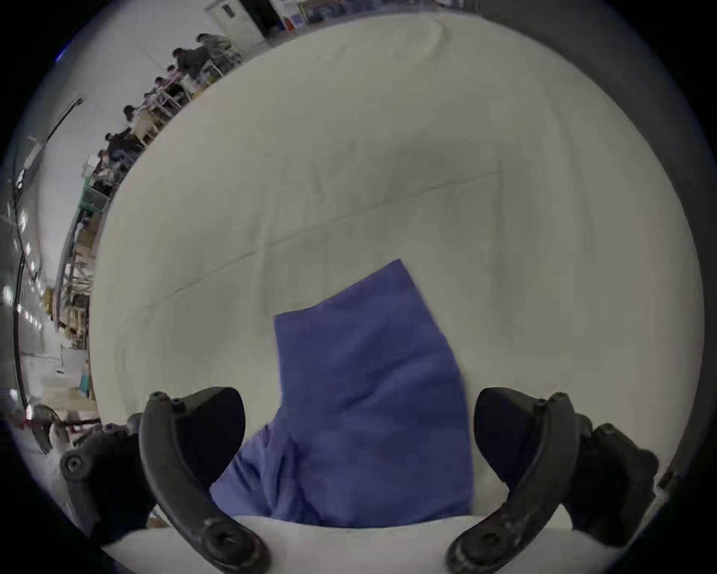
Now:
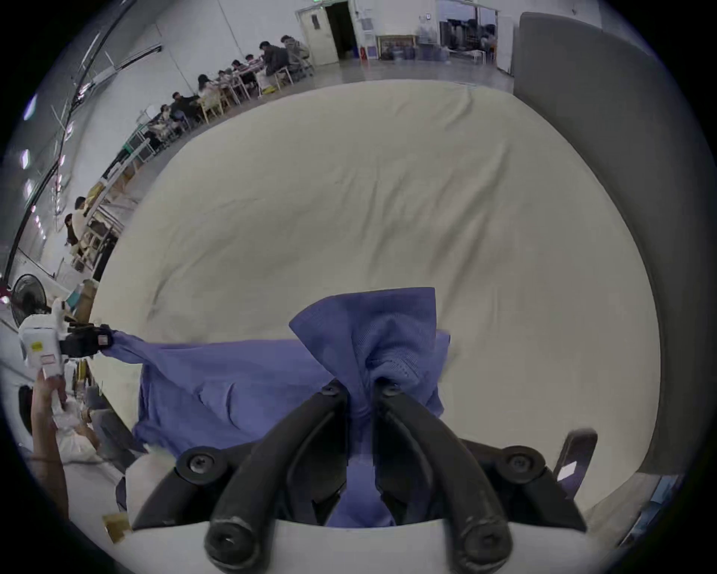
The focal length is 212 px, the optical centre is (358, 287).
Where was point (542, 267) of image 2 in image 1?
[642, 377]
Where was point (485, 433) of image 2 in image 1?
out of view
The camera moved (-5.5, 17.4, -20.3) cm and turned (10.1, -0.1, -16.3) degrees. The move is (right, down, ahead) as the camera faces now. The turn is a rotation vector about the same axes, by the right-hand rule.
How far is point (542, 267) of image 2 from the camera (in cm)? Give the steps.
Match in image 1: (642, 377)
Lens distortion: too large to triangulate
Depth ≈ 22.7 cm
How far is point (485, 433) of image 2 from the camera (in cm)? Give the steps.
Match in image 1: out of view, so can't triangulate
Depth ≈ 16.7 cm
